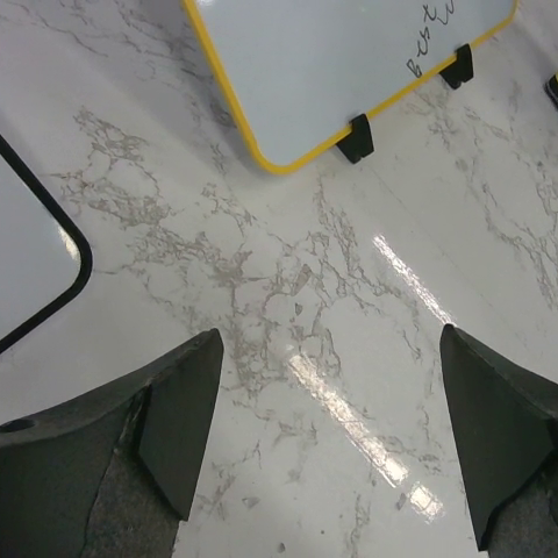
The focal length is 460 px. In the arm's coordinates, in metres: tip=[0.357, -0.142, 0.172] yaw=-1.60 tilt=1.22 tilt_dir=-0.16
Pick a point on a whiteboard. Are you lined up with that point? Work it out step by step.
Whiteboard: at (299, 66)
Where the gripper would land, going straight down: (250, 383)
Offset right in the picture: about 0.011 m
Offset up in the picture: about 0.202 m
Picture right, in the arm's axes = (cos(yaw), sin(yaw)) = (cos(-1.60), sin(-1.60)) = (-0.029, -1.000)
Picture up, in the arm's axes = (-sin(yaw), cos(yaw)) = (1.000, -0.029)
Move = offset right * picture right + offset up * picture up = 0.011 * (-0.029, -1.000) + 0.202 * (1.000, -0.029) = (0.202, -0.017) m
New position = tip + move = (0.357, -0.142) + (0.202, -0.017) = (0.559, -0.159) m
Distance to move = sqrt(0.202^2 + (-0.017)^2) = 0.203 m
Lined up (within 0.02 m)? 0.203 >= 0.02, so no
